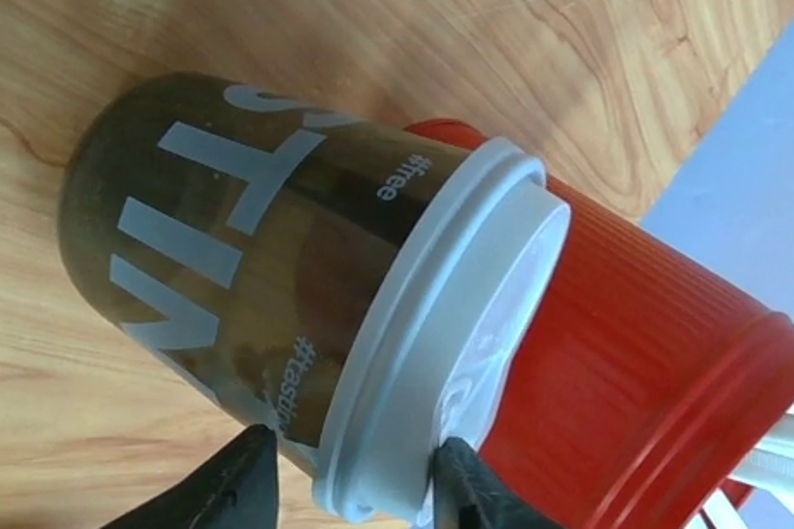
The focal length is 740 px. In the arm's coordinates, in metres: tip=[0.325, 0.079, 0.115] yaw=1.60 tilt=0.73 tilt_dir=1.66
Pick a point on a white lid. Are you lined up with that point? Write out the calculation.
White lid: pixel (457, 298)
Where the gripper would land if it went straight down: (352, 440)
Error right in the picture ≈ 0.019 m
Error up in the picture ≈ 0.033 m
Picture right, in the arm's axes = (cos(yaw), sin(yaw)) = (cos(1.60), sin(1.60)) = (-0.029, 1.000)
Picture up, in the arm's axes = (-sin(yaw), cos(yaw)) = (-1.000, -0.029)
Move = error right * picture right + error up * picture up = 0.019 * (-0.029, 1.000) + 0.033 * (-1.000, -0.029) = (-0.034, 0.018) m
Goal = tip + move = (0.325, 0.079) + (-0.034, 0.018) = (0.291, 0.097) m
Length of the move = sqrt((-0.034)^2 + 0.018^2) = 0.038 m
Lined up (within 0.02 m)? 0.038 >= 0.02, so no
